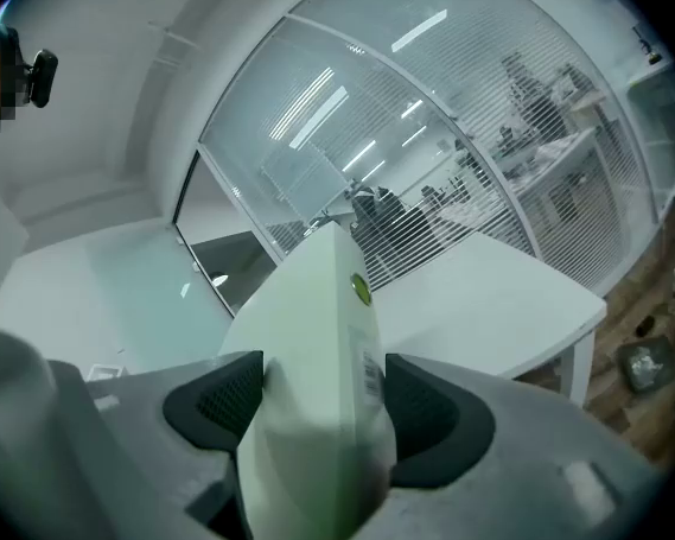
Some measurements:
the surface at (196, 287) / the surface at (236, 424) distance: 67.6 in
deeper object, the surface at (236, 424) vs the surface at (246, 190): The surface at (246, 190)
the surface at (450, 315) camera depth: 14.7 in
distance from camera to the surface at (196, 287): 51.1 in
